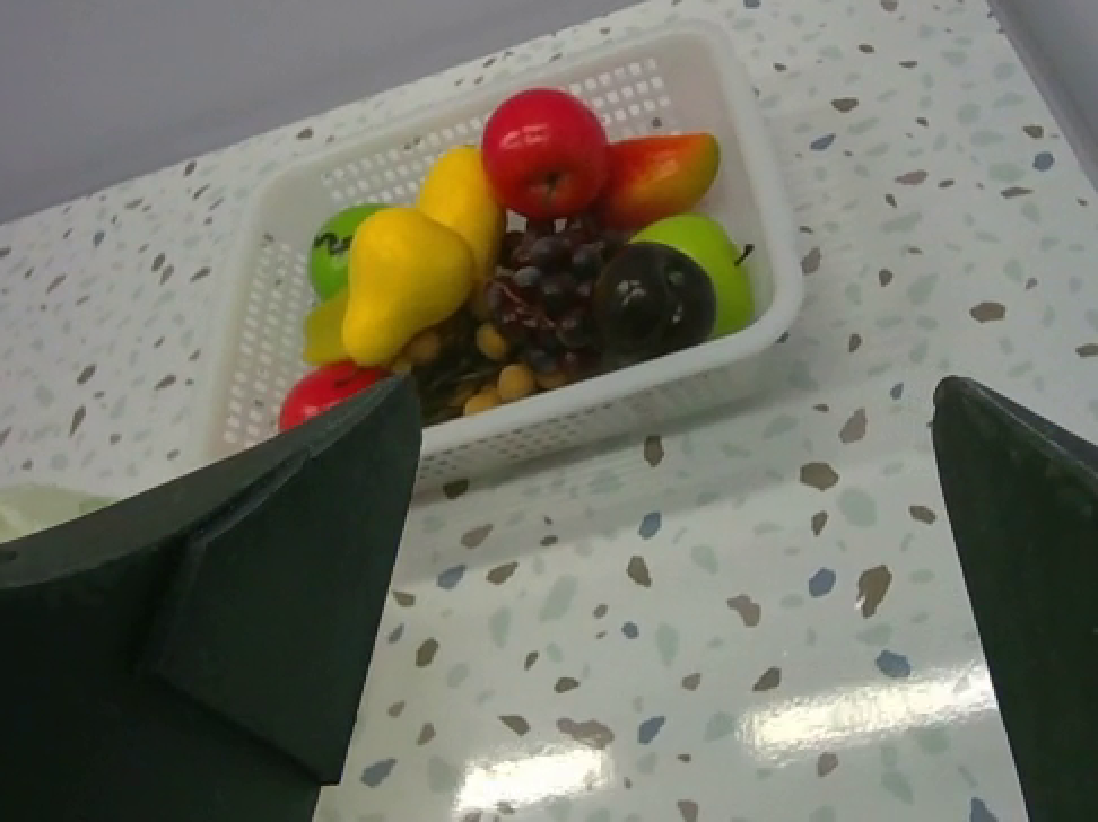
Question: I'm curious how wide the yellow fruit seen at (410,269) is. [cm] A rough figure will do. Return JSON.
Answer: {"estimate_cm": 6}

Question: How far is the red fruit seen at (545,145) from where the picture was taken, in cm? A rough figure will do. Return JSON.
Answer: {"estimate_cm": 53}

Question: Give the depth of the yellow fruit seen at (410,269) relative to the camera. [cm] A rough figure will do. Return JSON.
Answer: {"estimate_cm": 47}

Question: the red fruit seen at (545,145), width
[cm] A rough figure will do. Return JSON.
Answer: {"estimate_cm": 8}

